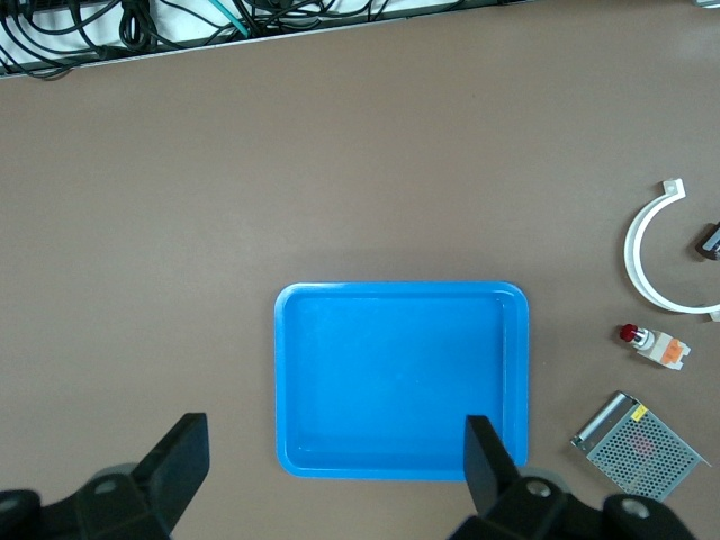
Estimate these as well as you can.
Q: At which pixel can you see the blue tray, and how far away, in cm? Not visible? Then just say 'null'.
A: [401, 377], 60.4 centimetres
